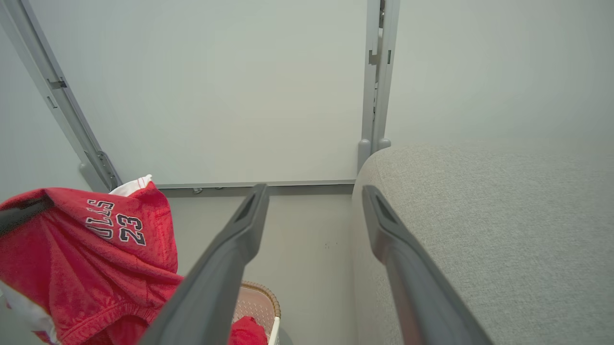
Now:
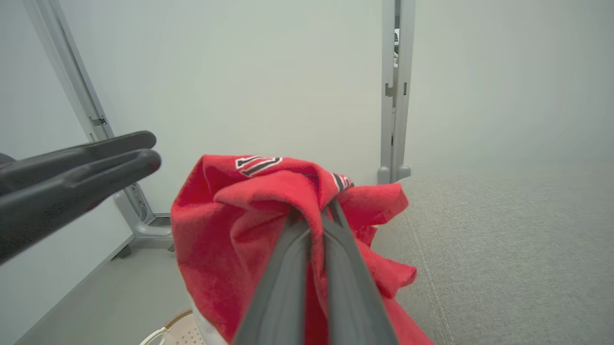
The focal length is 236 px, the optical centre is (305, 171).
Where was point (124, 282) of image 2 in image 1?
hidden
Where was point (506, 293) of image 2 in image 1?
[476, 256]
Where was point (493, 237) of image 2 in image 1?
[467, 203]
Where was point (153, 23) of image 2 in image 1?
out of view
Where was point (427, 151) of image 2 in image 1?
[407, 124]
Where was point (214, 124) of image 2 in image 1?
[186, 89]
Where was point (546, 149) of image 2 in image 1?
[522, 125]
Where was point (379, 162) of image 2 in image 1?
[360, 135]
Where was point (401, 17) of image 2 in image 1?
out of view
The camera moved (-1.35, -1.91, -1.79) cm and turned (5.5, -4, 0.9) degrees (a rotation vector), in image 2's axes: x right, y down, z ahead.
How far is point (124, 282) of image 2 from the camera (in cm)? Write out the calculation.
Match in image 1: hidden, so can't triangulate
Estimated depth ≈ 78.2 cm
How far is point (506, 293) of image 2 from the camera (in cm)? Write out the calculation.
Match in image 1: (476, 256)
Lens distortion: too large to triangulate
Estimated depth ≈ 23.6 cm
